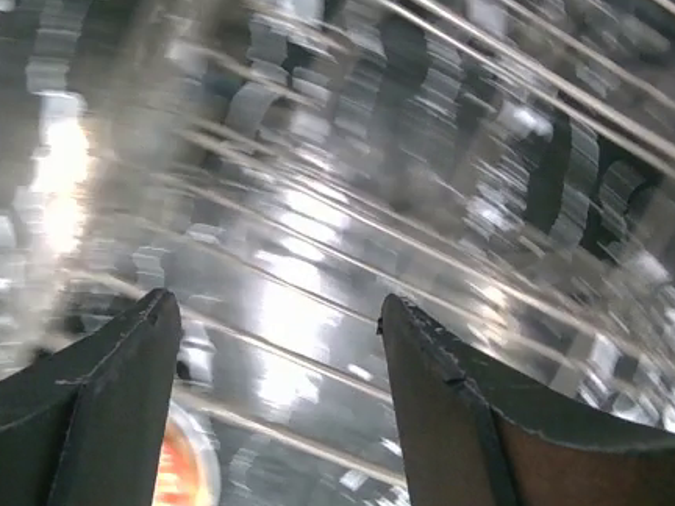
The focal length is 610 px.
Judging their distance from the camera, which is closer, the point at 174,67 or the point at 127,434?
the point at 127,434

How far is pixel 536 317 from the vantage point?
0.384 meters

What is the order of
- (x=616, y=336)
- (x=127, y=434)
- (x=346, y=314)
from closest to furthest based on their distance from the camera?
1. (x=127, y=434)
2. (x=346, y=314)
3. (x=616, y=336)

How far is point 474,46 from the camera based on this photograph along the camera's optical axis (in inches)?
13.05

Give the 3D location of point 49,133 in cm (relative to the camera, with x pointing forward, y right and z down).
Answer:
(29.9, -14.8, -6.1)

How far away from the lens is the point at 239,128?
318 millimetres

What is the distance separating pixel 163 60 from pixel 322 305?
160 mm

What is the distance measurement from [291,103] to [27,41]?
136 millimetres

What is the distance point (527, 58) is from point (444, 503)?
0.965 feet

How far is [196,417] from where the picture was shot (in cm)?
35.7

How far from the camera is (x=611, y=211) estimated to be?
37.5cm

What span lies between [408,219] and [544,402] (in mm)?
267

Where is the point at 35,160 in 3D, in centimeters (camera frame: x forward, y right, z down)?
(30.1, -15.6, -4.8)

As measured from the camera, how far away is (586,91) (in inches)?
13.84

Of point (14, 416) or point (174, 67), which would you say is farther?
point (174, 67)

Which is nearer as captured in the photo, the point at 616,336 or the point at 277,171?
the point at 277,171

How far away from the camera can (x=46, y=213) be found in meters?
0.309

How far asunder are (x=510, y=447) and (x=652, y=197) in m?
0.353

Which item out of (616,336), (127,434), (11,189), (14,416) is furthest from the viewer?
(616,336)

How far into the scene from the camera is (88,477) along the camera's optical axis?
81mm

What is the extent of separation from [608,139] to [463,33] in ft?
0.358

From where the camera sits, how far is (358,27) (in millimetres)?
316

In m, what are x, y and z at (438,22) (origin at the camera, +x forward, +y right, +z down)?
(0.324, 0.053, -0.123)
